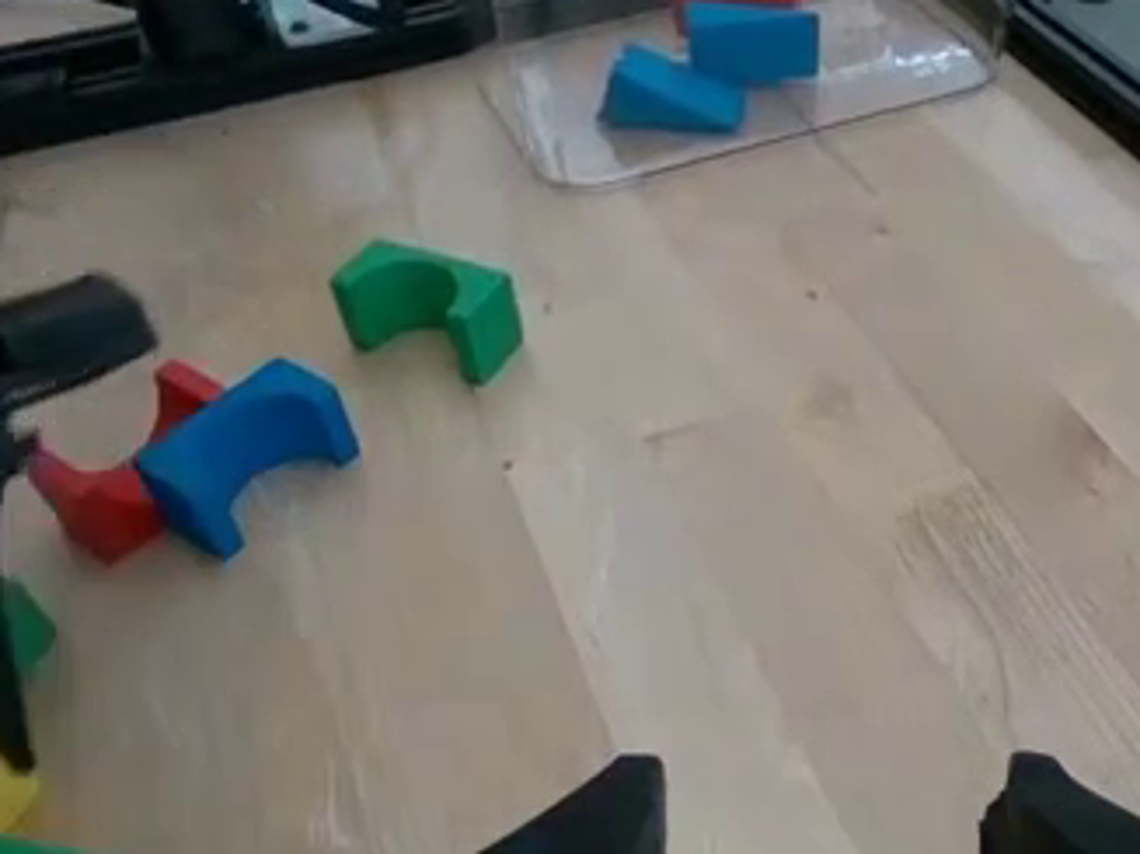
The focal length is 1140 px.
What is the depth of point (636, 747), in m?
0.307
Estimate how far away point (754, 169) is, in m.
0.493
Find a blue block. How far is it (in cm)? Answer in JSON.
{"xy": [280, 423], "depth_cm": 37.2}
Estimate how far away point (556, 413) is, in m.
0.396
